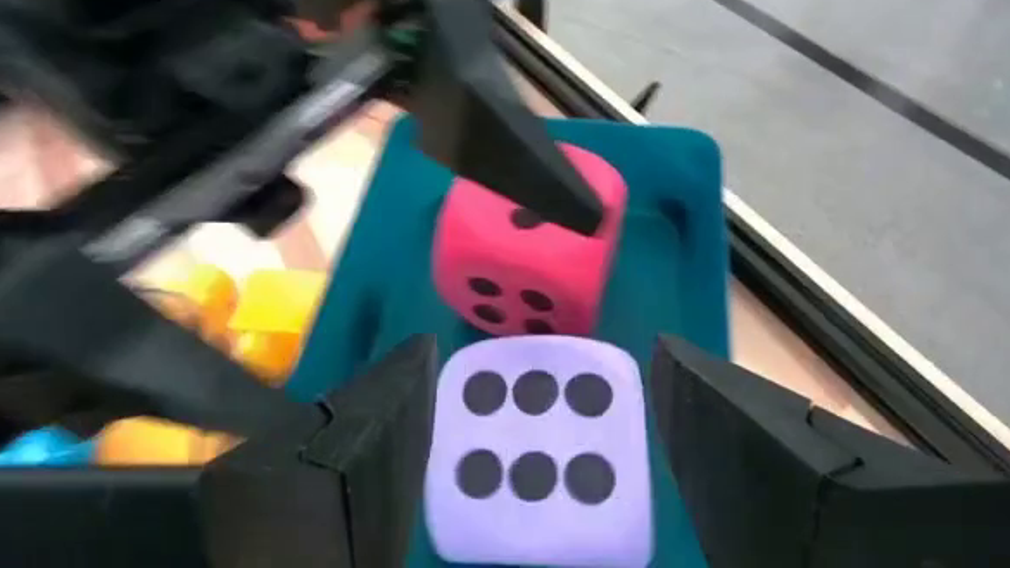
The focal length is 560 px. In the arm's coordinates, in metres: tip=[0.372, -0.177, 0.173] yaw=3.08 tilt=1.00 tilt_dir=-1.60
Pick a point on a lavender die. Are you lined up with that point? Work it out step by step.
Lavender die: pixel (534, 439)
Spot straight below the gripper: (541, 492)
Gap right in the picture ≈ -0.002 m
Gap up in the picture ≈ 0.019 m
Picture right, in the arm's axes = (cos(yaw), sin(yaw)) = (cos(3.08), sin(3.08)) = (-0.998, 0.062)
Picture up, in the arm's axes = (-sin(yaw), cos(yaw)) = (-0.062, -0.998)
Move = gap right × picture right + gap up × picture up = -0.002 × (-0.998, 0.062) + 0.019 × (-0.062, -0.998) = (0.001, -0.019) m
Target = tip + move = (0.372, -0.177) + (0.001, -0.019) = (0.373, -0.196) m
Distance to move = √(0.001² + (-0.019)²) = 0.019 m
Lined up (within 0.02 m)? 0.019 < 0.02, so yes
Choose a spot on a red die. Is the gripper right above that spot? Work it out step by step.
Red die: pixel (518, 258)
Spot straight below the gripper: (541, 492)
Gap right in the picture ≈ -0.005 m
Gap up in the picture ≈ 0.100 m
Picture right, in the arm's axes = (cos(yaw), sin(yaw)) = (cos(3.08), sin(3.08)) = (-0.998, 0.062)
Picture up, in the arm's axes = (-sin(yaw), cos(yaw)) = (-0.062, -0.998)
Move = gap right × picture right + gap up × picture up = -0.005 × (-0.998, 0.062) + 0.100 × (-0.062, -0.998) = (-0.001, -0.100) m
Target = tip + move = (0.372, -0.177) + (-0.001, -0.100) = (0.371, -0.277) m
Distance to move = √((-0.001)² + (-0.100)²) = 0.100 m
Lined up (within 0.02 m)? 0.100 ≥ 0.02, so no
